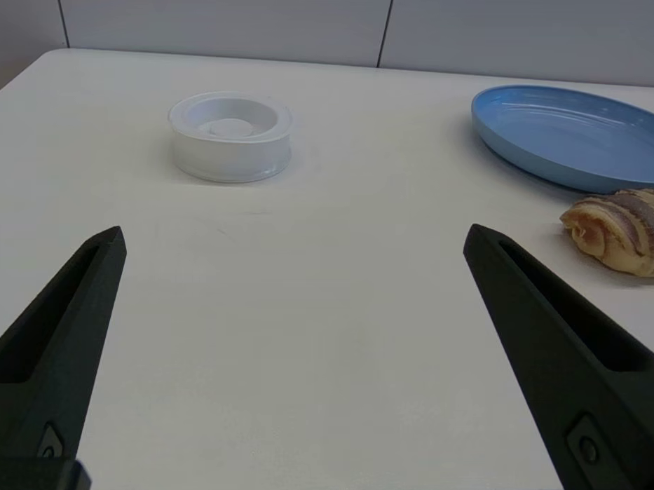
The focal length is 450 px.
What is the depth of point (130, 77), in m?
0.513
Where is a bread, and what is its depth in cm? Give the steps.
Location: (639, 228)
Edges: (634, 190), (634, 274)
Apparent span = 274 - 190 = 84 px
Actual span ≈ 5.7 cm
Depth = focal length * actual span / apparent span = 450 * 5.7 / 84 = 30.5 cm
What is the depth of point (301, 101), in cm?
48.5
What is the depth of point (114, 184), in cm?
34.8
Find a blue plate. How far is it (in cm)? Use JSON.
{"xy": [586, 141], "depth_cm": 44.5}
